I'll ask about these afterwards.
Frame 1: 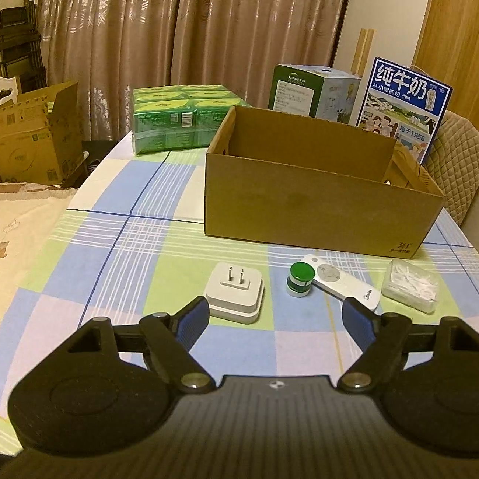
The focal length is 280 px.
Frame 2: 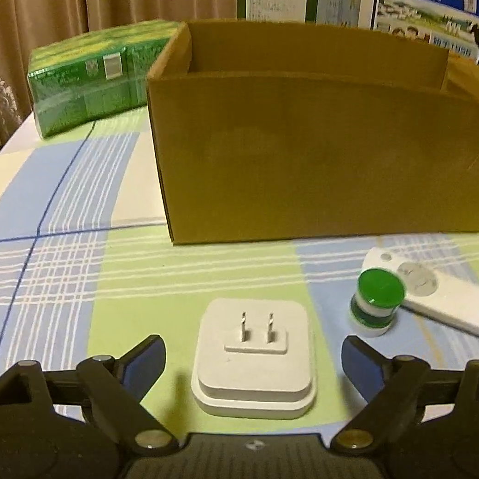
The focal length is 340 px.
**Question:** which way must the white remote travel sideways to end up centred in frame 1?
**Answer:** Left

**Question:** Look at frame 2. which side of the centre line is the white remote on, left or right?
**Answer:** Right

